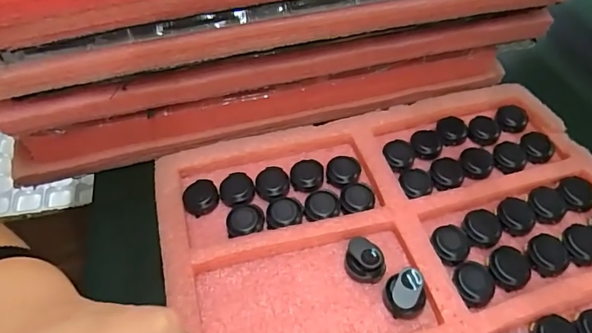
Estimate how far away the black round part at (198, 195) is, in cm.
37.5
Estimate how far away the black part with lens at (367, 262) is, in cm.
32.4
